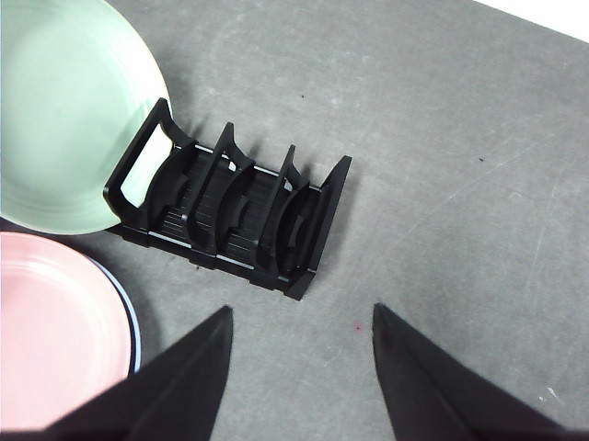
fingertip-to-blue plate at x=132, y=322 distance (millimeters) = 255
vertical error from the tool axis to the pink plate at x=46, y=332, wrist view (millimeters; use signs: + is down) = +132
gripper approach offset of the green plate at x=64, y=102 (millimeters) = 259
fingertips to the rack at x=235, y=216 (millimeters) = 282
lateral correction for the green plate at x=64, y=102 = left
the pink plate at x=46, y=332 distance along gripper axis (millimeters) = 173
sideways move to the pink plate at x=46, y=332 (millimeters; positive means right) = -204
